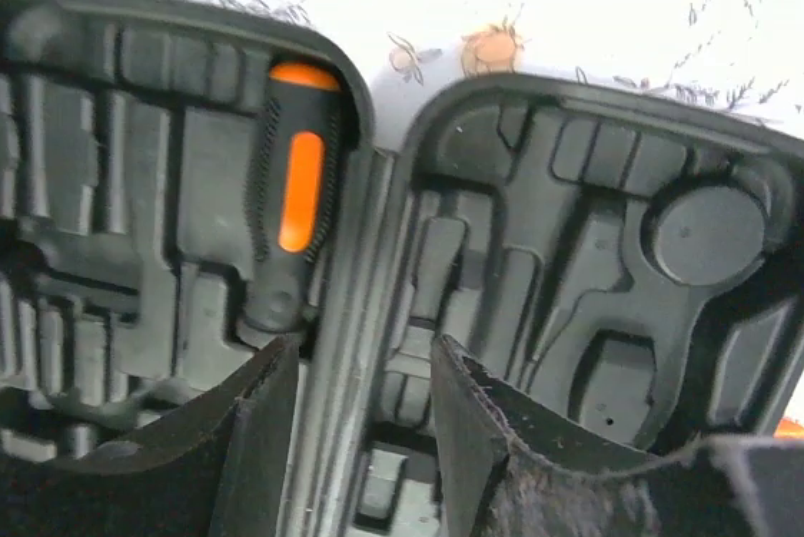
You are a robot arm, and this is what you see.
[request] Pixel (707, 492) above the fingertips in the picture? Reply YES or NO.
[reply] NO.
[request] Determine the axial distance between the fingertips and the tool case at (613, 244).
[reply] The tool case is 50 mm ahead.
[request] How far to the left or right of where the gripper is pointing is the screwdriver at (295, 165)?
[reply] 22 mm left.
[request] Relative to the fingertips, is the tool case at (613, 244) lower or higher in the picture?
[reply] The tool case at (613, 244) is higher in the picture.
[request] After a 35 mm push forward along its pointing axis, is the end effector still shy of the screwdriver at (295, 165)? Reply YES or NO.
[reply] YES.
